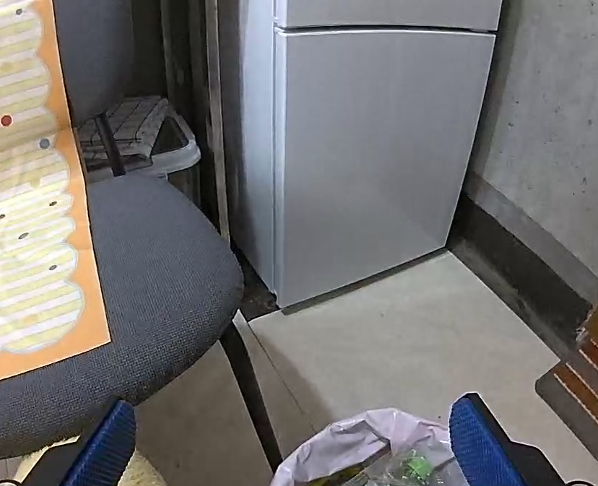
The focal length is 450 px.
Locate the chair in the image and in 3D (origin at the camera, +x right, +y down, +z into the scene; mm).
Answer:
[157,282], at (-131, 35, 397)

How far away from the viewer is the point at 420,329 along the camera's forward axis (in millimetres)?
969

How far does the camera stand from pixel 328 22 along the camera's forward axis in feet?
2.063

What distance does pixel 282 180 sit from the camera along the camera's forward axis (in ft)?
2.555

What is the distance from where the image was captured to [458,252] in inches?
46.19

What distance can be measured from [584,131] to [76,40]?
939 millimetres

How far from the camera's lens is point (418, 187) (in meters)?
0.966

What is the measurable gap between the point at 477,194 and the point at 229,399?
804 mm

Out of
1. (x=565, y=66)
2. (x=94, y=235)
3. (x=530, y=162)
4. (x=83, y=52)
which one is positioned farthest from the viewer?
(x=530, y=162)

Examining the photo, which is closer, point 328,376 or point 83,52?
point 83,52

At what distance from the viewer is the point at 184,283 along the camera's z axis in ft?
1.296

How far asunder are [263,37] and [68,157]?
14.15 inches

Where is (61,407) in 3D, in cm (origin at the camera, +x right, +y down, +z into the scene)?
(-18.9, 12.7, 29.9)

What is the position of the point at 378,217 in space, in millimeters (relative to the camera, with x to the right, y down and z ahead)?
(171, -57, 953)

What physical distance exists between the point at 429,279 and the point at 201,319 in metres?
0.843

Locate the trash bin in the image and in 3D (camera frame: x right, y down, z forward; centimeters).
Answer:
(286,484), at (-1.3, 26.0, 43.1)

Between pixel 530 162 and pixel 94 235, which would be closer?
pixel 94 235

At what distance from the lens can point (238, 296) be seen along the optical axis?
401 millimetres

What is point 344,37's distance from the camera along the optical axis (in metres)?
0.653
